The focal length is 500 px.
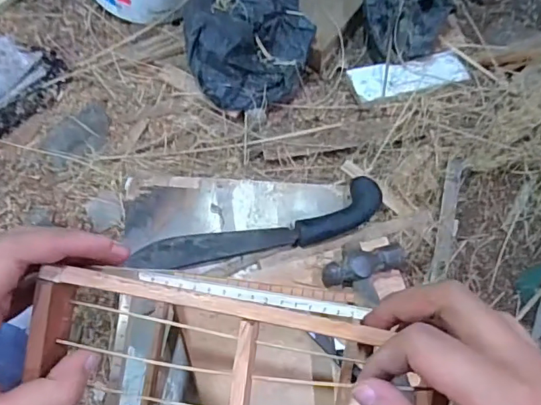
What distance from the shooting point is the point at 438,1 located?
3.343 ft

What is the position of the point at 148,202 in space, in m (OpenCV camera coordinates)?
(-0.157, 0.003, 0.655)

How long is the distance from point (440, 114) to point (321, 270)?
0.470 m

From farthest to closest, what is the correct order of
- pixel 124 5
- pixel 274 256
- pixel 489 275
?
pixel 124 5 → pixel 489 275 → pixel 274 256

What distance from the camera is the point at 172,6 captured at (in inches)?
41.98

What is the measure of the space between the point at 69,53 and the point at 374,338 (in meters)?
0.991

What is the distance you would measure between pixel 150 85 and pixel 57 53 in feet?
0.646

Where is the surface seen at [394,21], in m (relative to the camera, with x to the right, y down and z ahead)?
(0.239, -0.338, 1.004)

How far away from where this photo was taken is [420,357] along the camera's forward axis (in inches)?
8.46

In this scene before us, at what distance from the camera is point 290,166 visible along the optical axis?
0.934 metres

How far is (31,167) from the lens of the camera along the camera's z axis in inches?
36.61

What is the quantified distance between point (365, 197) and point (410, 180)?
9.71 inches

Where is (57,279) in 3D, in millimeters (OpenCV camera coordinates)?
(-110, 41, 258)

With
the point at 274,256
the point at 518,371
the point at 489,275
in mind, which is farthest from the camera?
the point at 489,275

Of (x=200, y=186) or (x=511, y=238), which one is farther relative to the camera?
(x=511, y=238)

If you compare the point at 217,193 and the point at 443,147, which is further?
the point at 443,147

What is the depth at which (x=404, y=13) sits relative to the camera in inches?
39.91

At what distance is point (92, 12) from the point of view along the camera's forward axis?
1.100m

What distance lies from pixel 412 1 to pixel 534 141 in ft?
1.193

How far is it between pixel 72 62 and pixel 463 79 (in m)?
0.759

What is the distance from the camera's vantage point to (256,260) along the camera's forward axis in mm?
639

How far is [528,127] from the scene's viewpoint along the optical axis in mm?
892

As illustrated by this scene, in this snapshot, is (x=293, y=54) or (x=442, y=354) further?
(x=293, y=54)
